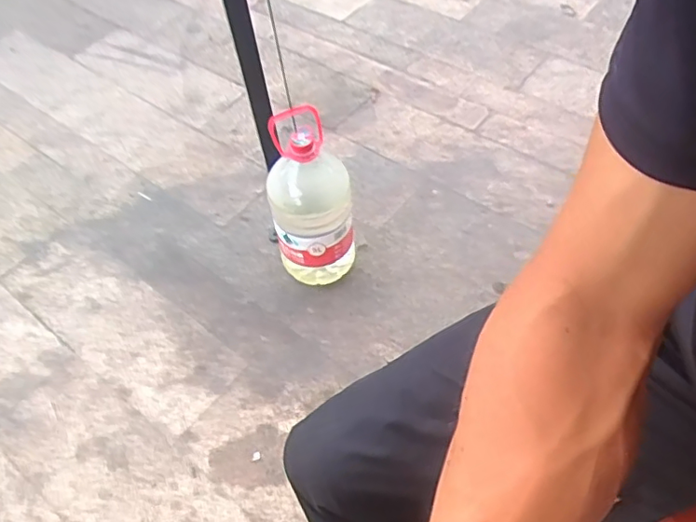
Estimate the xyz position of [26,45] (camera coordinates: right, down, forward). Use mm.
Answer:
(-842, -565, 1498)

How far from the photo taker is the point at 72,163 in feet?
4.245

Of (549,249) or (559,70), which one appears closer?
(549,249)

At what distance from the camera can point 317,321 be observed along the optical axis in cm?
110.8

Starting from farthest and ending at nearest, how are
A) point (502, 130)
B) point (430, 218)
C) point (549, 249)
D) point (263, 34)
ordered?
point (263, 34) → point (502, 130) → point (430, 218) → point (549, 249)

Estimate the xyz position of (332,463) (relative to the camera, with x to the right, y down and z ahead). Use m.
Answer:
(-0.014, 0.183, 0.517)

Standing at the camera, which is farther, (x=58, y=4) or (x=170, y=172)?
(x=58, y=4)

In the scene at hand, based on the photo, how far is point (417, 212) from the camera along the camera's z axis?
1260 millimetres

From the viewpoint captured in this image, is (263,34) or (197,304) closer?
(197,304)

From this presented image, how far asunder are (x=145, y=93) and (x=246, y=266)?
1.737 feet

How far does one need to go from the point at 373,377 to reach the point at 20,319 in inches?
33.55

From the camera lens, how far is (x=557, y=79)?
150.1 centimetres

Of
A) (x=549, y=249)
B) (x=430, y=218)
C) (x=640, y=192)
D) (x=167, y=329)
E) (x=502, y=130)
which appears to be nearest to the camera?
(x=640, y=192)

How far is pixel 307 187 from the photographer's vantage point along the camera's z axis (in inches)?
38.89

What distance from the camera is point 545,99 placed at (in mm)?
1460

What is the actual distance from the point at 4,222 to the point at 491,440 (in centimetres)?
125.1

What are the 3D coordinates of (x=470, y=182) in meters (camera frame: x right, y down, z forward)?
(0.283, -0.181, 1.317)

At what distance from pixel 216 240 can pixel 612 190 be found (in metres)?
1.036

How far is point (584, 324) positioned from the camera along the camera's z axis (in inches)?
10.76

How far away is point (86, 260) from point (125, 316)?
0.531ft

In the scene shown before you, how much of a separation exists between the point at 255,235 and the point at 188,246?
0.466 ft

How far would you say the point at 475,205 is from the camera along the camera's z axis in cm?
128.6

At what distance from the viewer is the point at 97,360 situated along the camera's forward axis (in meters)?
1.062
